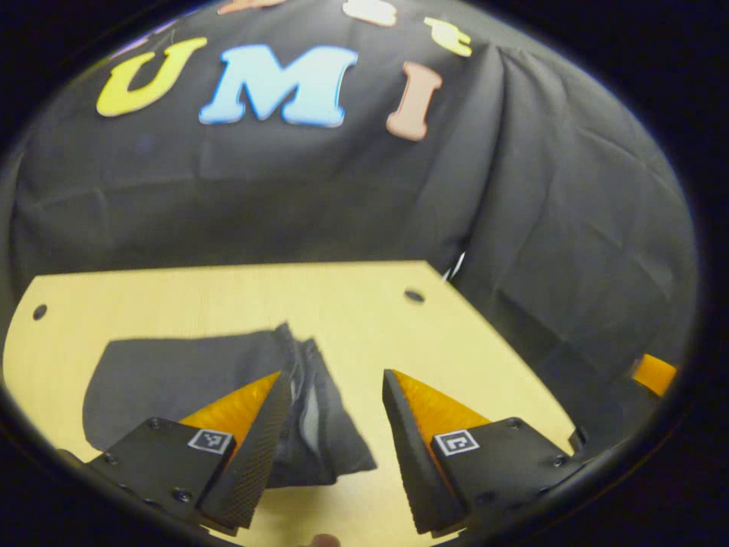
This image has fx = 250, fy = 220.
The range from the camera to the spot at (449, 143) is 74.1 centimeters.
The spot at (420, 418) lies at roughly 8.9 centimeters from the camera.
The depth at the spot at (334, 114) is 54.5 centimeters.
